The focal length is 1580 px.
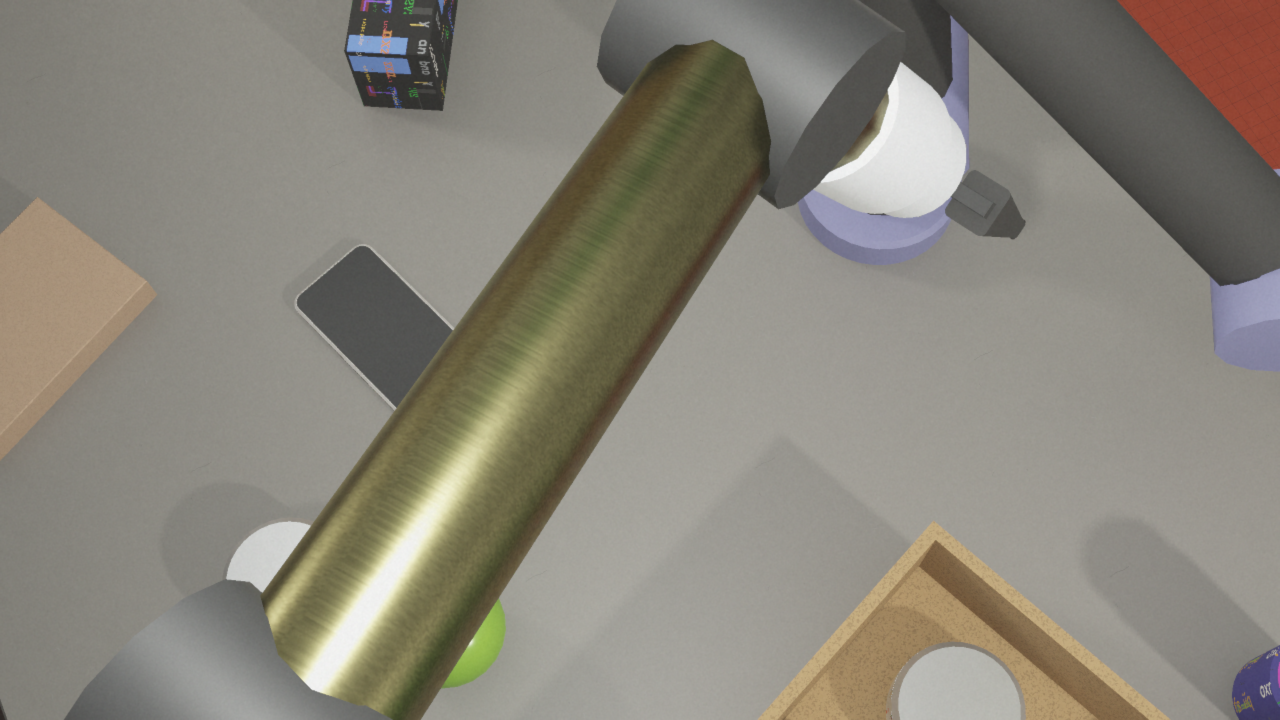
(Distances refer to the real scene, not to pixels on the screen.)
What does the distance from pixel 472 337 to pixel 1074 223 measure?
76.5 centimetres

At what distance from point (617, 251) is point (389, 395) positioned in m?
0.63

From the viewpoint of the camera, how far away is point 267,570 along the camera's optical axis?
40.92 inches

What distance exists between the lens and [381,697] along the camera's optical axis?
0.44 meters

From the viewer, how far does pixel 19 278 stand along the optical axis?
3.700 ft

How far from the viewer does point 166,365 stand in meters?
1.13

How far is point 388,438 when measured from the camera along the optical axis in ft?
1.57

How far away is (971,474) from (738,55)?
60.2 centimetres

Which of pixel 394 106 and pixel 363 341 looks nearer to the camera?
pixel 363 341

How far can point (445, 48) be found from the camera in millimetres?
1193

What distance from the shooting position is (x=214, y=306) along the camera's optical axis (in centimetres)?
114.6

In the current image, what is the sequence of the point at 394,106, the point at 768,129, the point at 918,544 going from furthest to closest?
the point at 394,106 → the point at 918,544 → the point at 768,129

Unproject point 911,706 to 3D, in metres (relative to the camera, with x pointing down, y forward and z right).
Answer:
(0.219, 0.998, 0.172)

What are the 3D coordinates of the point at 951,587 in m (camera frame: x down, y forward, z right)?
(0.151, 1.047, 0.207)

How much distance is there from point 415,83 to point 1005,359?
1.552ft

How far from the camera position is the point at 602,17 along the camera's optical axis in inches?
48.34

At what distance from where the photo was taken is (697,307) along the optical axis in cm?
113.9

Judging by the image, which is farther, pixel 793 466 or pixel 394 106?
pixel 394 106

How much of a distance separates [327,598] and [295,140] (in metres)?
0.80

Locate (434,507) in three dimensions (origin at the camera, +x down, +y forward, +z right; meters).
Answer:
(0.043, 0.460, -0.060)

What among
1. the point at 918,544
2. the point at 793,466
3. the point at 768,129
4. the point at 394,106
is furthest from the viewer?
the point at 394,106

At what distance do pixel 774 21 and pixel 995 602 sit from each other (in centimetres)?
55.7
